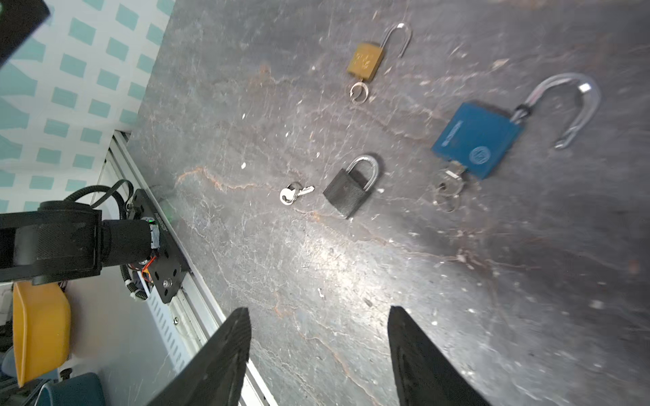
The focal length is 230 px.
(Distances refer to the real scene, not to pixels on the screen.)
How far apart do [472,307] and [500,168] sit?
3.47 inches

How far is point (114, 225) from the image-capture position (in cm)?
30.6

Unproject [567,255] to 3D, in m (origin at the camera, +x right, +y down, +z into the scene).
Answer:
(0.142, 0.033, 0.130)

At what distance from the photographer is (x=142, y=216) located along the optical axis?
0.390 meters

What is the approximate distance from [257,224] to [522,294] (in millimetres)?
230

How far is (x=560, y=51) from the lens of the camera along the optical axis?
5.46 inches

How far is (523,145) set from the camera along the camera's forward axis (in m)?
0.145

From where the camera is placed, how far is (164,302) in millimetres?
331

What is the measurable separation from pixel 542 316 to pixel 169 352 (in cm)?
41.8

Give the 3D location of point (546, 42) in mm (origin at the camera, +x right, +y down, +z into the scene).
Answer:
(143, -89, 143)

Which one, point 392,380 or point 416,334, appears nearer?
point 416,334

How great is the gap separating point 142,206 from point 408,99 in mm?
443

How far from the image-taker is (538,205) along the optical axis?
139mm

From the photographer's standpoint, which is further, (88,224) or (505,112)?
(88,224)

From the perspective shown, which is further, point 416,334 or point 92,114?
point 92,114

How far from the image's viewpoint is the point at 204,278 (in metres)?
0.301

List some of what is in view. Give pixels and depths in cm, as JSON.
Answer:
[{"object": "small silver key", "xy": [294, 193], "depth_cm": 23.0}, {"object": "black padlock", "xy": [348, 193], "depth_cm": 19.1}]

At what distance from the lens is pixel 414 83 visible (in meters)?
0.182
